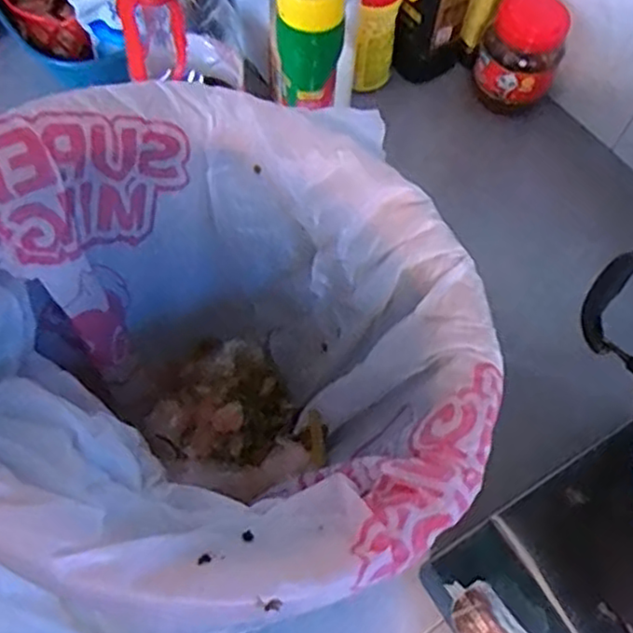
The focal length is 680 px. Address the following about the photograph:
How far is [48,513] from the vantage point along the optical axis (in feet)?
0.784

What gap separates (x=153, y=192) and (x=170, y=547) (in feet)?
0.737

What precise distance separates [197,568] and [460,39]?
25.15 inches

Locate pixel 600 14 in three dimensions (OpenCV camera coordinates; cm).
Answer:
(27.4, -29.1, 65.5)

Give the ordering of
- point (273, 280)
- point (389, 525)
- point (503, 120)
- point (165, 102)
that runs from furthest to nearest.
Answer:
point (503, 120)
point (273, 280)
point (165, 102)
point (389, 525)

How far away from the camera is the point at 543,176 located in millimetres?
721

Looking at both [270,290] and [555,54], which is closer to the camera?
[270,290]

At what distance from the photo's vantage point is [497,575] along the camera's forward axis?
45.7cm

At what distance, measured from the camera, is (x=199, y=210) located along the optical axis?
1.378 feet

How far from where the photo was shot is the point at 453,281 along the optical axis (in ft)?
1.202

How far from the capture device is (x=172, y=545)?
0.253m

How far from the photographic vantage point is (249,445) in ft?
1.581

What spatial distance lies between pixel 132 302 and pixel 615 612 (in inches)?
14.24

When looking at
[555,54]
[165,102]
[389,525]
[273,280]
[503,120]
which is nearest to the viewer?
[389,525]

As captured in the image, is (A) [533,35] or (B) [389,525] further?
(A) [533,35]

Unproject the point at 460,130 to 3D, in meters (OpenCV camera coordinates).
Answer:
(0.156, -0.202, 0.740)

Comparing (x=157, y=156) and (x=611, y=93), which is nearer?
(x=157, y=156)

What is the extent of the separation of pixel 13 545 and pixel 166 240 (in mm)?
235

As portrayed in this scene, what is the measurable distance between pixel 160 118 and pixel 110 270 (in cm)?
9.9

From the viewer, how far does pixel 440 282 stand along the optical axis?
0.369 metres

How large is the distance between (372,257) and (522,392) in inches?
11.14

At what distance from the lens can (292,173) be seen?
1.292ft

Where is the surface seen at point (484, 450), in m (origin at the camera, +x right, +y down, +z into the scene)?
(0.075, 0.060, 0.307)
